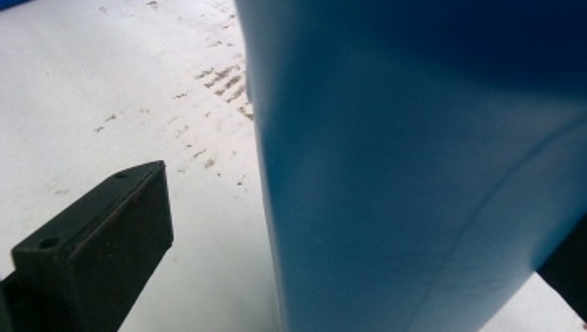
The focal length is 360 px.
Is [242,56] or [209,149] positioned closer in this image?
[209,149]

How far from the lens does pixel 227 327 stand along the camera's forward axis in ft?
0.501

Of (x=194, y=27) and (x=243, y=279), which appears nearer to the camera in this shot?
(x=243, y=279)

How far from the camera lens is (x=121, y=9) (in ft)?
1.017

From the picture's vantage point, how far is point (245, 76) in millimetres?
253

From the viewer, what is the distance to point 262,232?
0.180 meters

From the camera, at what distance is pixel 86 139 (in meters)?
0.217

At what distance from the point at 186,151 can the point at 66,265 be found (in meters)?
0.156

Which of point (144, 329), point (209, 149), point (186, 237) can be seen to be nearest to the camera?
point (144, 329)

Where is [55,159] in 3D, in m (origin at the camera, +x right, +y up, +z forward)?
(-0.135, 0.004, 0.208)

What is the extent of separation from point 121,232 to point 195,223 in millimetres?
111

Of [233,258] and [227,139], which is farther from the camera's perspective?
[227,139]

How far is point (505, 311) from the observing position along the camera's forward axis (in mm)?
156

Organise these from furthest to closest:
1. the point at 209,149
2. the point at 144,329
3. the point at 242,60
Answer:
the point at 242,60
the point at 209,149
the point at 144,329

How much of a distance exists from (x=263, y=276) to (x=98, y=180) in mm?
107

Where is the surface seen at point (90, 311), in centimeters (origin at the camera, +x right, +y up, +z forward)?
(-3.6, -2.6, 6.5)

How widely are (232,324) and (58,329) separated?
0.099 metres

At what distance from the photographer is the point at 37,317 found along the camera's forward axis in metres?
0.063

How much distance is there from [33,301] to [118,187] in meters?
0.025

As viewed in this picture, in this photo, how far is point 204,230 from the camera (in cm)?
18.0

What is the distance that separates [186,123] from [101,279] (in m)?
0.167

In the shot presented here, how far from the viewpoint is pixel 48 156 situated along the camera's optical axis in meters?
0.210

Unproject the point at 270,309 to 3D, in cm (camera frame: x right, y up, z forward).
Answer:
(-1.0, -6.2, 15.7)
